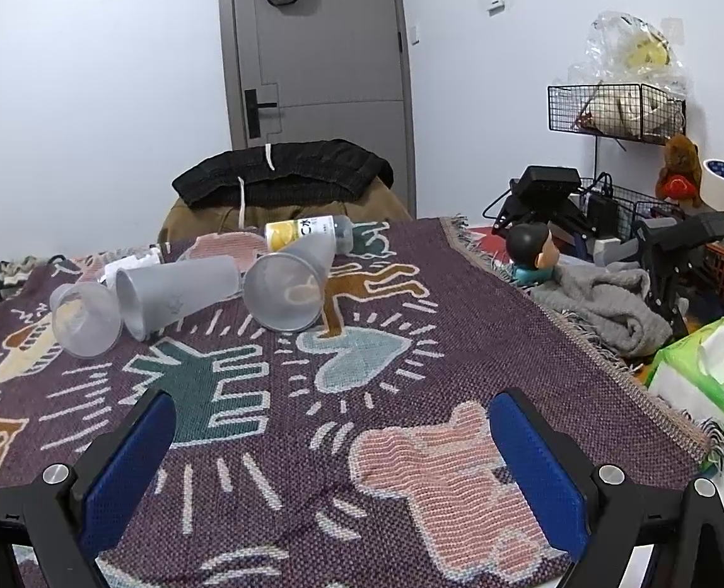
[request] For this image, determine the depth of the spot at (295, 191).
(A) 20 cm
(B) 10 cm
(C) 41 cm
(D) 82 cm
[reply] D
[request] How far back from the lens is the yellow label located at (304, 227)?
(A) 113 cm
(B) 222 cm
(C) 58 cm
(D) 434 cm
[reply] C
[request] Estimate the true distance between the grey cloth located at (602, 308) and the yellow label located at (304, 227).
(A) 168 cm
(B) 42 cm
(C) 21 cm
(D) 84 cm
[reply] B
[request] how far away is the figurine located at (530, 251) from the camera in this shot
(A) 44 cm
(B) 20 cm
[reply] A
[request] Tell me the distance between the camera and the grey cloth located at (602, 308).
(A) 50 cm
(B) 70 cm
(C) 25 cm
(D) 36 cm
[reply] D
